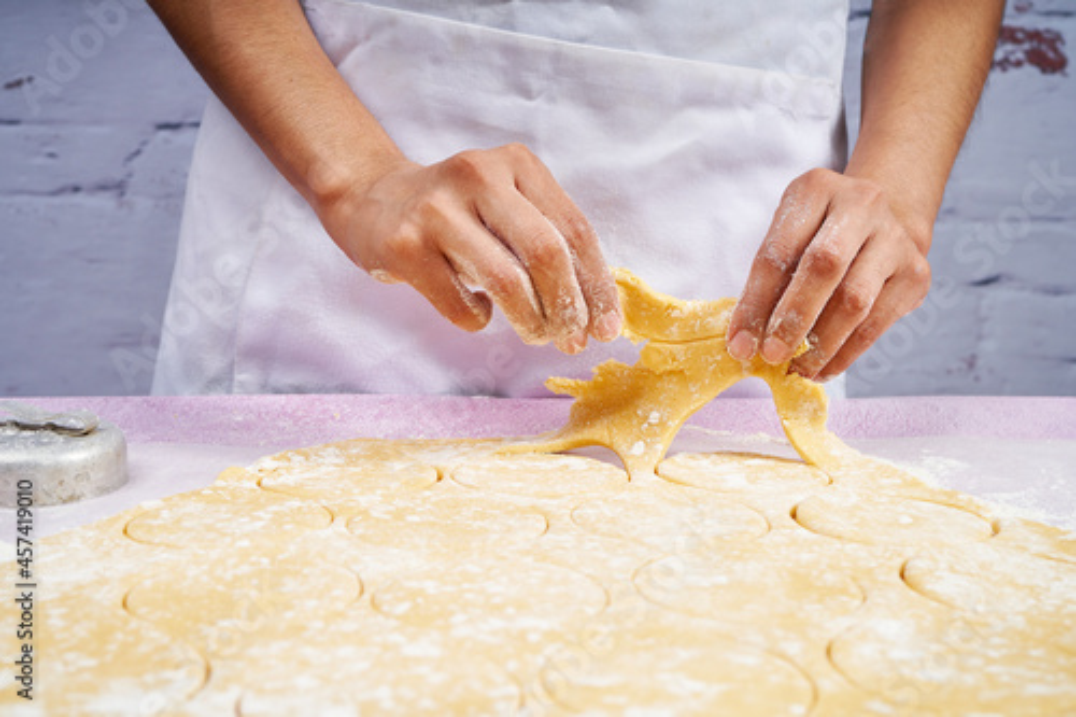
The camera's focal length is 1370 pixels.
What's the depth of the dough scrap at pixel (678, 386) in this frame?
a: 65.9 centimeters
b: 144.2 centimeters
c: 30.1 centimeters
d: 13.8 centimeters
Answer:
a
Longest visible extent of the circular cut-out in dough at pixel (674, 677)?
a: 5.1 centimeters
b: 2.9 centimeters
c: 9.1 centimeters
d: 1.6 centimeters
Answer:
c
